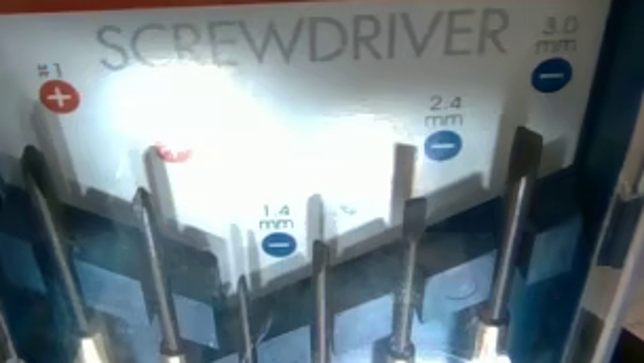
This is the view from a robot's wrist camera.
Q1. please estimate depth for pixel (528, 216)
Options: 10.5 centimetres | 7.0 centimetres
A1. 7.0 centimetres

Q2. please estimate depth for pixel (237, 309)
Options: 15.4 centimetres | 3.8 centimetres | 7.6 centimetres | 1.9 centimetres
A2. 7.6 centimetres

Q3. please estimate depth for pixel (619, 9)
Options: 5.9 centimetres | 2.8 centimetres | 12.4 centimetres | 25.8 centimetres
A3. 5.9 centimetres

